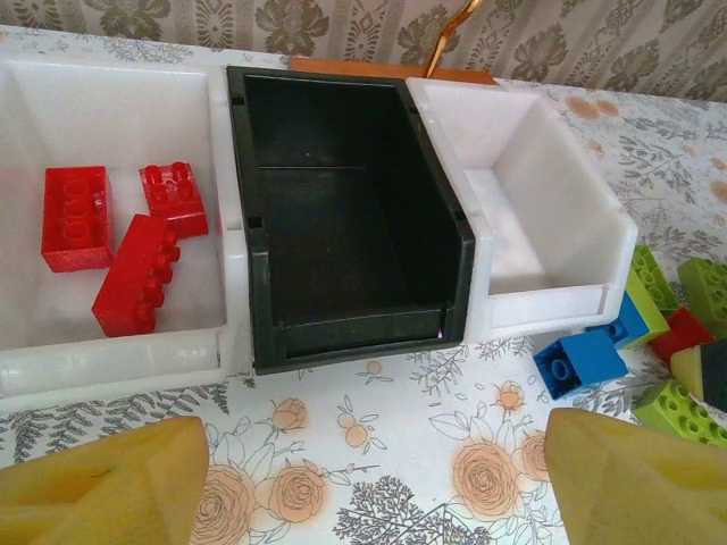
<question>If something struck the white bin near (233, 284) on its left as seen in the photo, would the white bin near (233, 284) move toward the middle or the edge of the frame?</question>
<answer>the middle</answer>
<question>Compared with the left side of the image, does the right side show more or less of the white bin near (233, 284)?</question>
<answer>less</answer>
